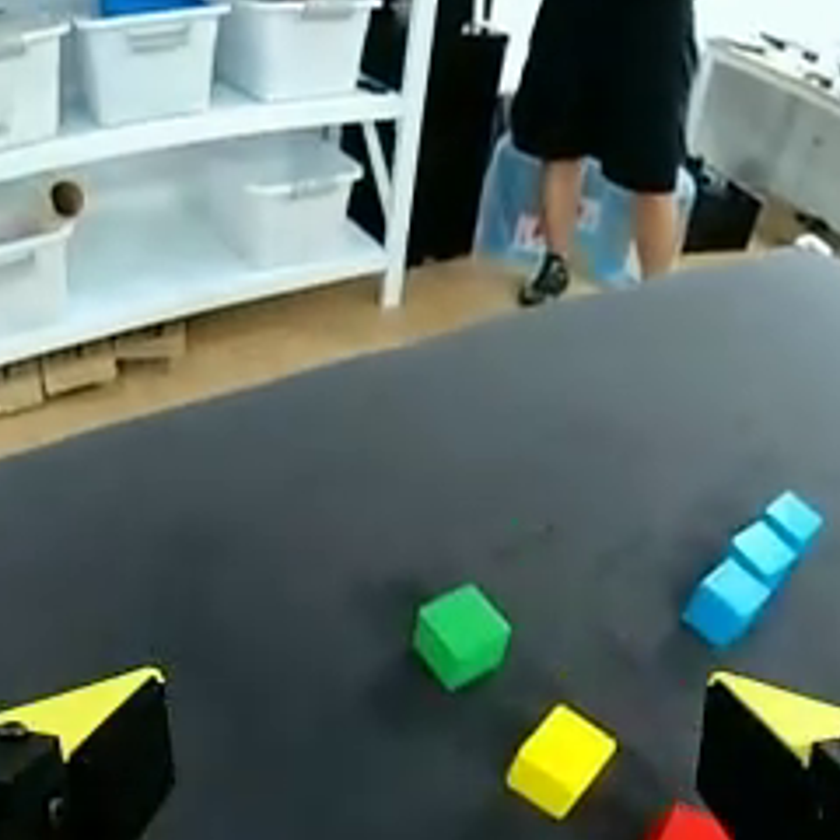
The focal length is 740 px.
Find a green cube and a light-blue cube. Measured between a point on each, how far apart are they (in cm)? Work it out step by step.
Green cube: at (456, 628), depth ≈ 30.7 cm
Light-blue cube: at (729, 600), depth ≈ 33.2 cm
Gap in the image plane ≈ 13.5 cm
Depth gap = 33.2 − 30.7 = 2.5 cm
Total distance = √(gap in the image plane² + depth gap²) = √(13.5² + 2.5²) = 13.7 cm
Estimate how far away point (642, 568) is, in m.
0.382
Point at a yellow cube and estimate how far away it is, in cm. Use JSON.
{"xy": [558, 764], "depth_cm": 25.9}
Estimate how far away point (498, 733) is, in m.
0.298
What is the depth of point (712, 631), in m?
0.344
